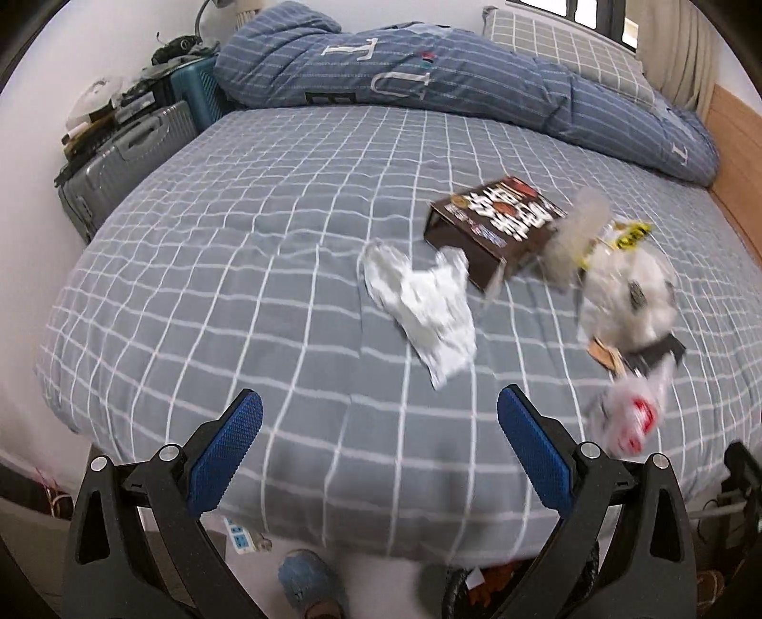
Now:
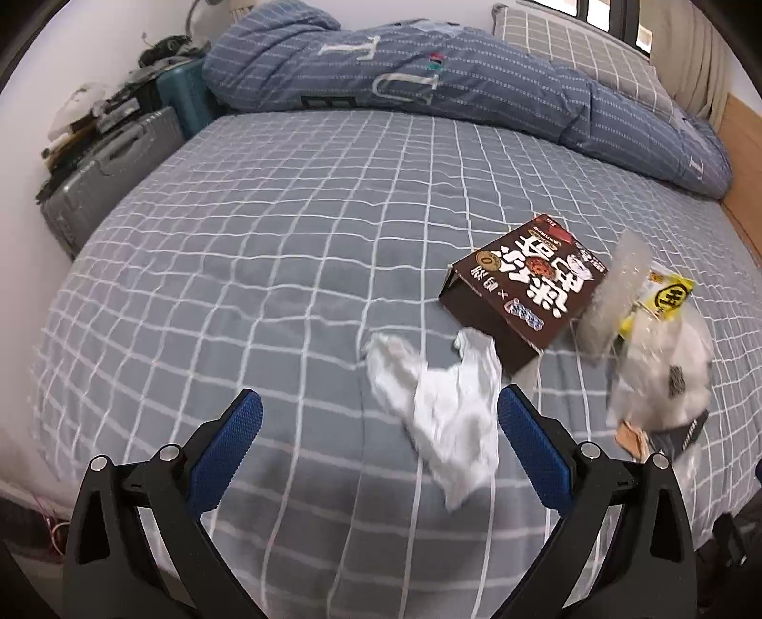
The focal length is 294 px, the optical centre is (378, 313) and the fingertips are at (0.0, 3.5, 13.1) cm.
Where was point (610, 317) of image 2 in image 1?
[570, 247]
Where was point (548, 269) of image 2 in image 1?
[511, 210]
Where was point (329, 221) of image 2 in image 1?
[334, 187]
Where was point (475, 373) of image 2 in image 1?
[449, 272]
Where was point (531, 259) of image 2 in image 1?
[497, 203]
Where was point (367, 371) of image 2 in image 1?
[365, 278]
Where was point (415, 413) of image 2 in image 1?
[402, 297]
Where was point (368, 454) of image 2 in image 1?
[364, 343]
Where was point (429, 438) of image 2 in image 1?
[413, 311]
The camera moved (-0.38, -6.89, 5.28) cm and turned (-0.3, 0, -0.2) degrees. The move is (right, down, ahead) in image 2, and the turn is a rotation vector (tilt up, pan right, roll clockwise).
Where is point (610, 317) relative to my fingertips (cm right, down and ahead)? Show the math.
Same point in image 1: (570, 247)
Lens distortion: too large to triangulate
Depth by eye ≈ 18.0 cm
Right of the camera ≈ 18.5 cm
Down from the camera ≈ 0.3 cm
From the fingertips = (right, down, depth) - fingertips = (18.5, 0.3, 18.0) - (0.0, 3.5, 13.1) = (18.5, -3.2, 4.9) cm
Between the fingers? no
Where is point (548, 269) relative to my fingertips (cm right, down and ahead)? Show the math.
Same point in image 1: (511, 210)
Lens distortion: too large to triangulate
Depth by eye ≈ 20.9 cm
Right of the camera ≈ 13.9 cm
Down from the camera ≈ -3.5 cm
From the fingertips = (right, down, depth) - fingertips = (13.9, -3.5, 20.9) - (0.0, 3.5, 13.1) = (13.9, -7.0, 7.8) cm
Between the fingers? no
